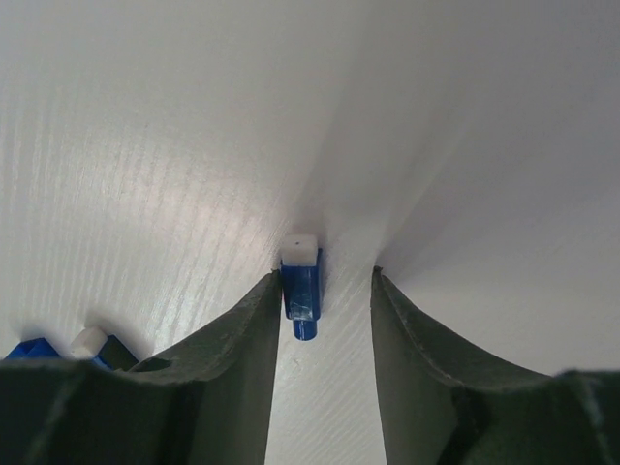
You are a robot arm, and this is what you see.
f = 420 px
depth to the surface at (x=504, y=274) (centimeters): 14.1
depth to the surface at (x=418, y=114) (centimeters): 11.6
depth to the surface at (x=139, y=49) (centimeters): 11.7
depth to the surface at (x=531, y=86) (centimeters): 10.9
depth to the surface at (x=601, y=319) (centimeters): 14.6
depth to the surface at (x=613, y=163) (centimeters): 11.7
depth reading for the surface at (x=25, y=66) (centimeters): 12.3
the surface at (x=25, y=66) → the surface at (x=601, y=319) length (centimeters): 20.6
